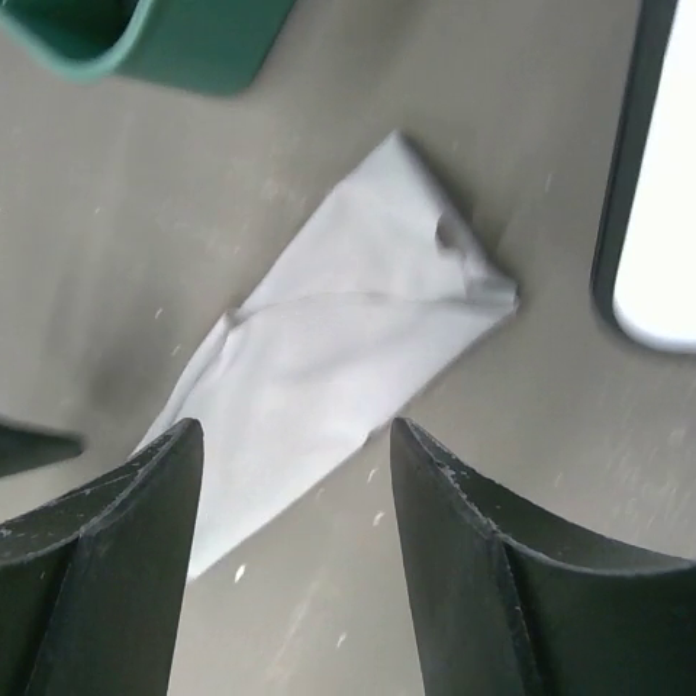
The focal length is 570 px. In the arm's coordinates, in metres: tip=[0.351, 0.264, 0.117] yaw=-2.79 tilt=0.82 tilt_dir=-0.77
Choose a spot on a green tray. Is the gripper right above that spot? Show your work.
Green tray: at (205, 47)
Where the gripper would land: (402, 368)
Offset right in the image ~ -0.065 m
Offset up in the image ~ 0.123 m
Image right, in the arm's axes = (cos(yaw), sin(yaw)) = (cos(-2.79), sin(-2.79)) = (-0.939, -0.344)
Image up, in the arm's axes = (-sin(yaw), cos(yaw)) = (0.344, -0.939)
Move = offset right * image right + offset up * image up = -0.065 * (-0.939, -0.344) + 0.123 * (0.344, -0.939) = (0.103, -0.093) m
Goal = tip + move = (0.351, 0.264) + (0.103, -0.093) = (0.454, 0.171) m
Distance to move = sqrt(0.103**2 + (-0.093)**2) = 0.139 m
Lined up (within 0.02 m)? 0.139 >= 0.02, so no
